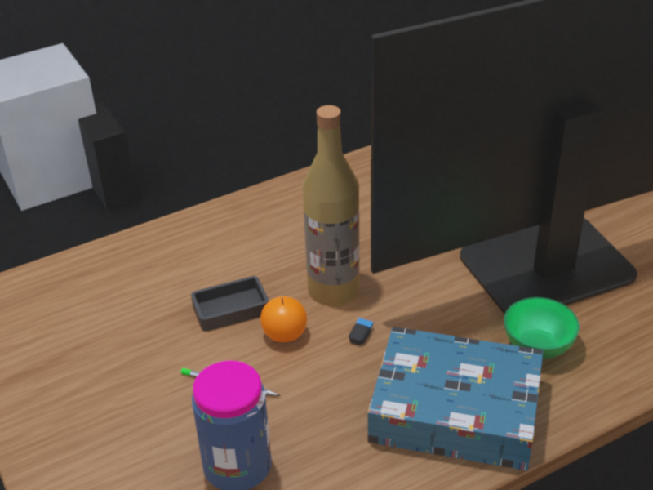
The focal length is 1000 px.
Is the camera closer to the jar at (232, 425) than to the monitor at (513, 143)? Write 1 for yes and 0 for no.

1

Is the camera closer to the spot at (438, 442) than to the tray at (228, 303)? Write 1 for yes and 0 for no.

1

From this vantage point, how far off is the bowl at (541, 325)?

The bowl at (541, 325) appears at a camera distance of 4.5 ft.

